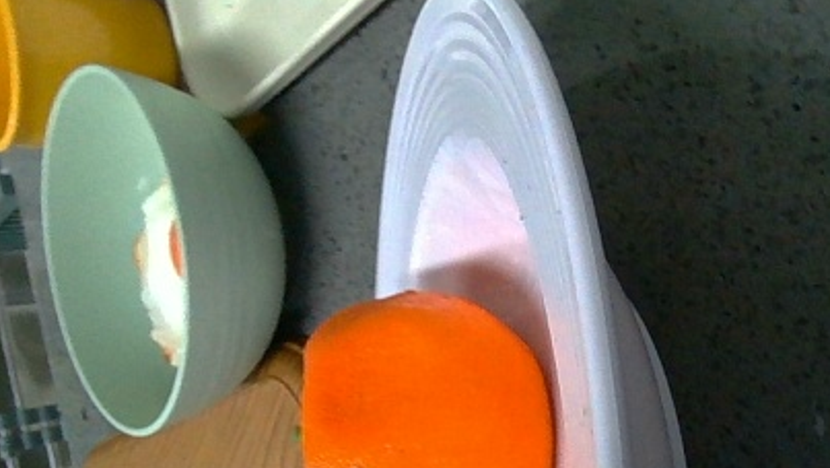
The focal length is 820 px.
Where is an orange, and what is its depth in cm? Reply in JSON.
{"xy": [425, 415], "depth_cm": 15.3}
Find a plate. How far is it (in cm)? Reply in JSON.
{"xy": [491, 223], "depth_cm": 18.0}
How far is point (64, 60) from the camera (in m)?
0.333
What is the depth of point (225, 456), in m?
0.366
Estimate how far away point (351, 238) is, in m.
0.295
